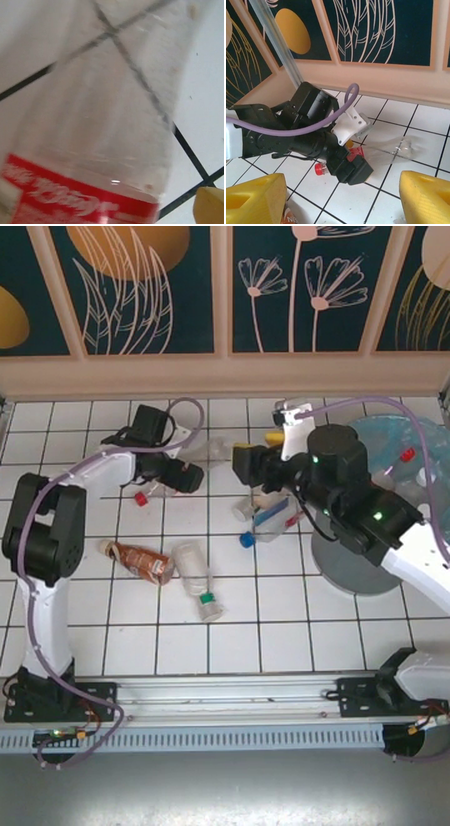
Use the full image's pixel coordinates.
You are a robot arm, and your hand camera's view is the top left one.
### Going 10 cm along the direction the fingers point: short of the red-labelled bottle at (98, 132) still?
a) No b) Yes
a) No

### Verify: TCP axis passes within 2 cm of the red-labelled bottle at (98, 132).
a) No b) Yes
b) Yes

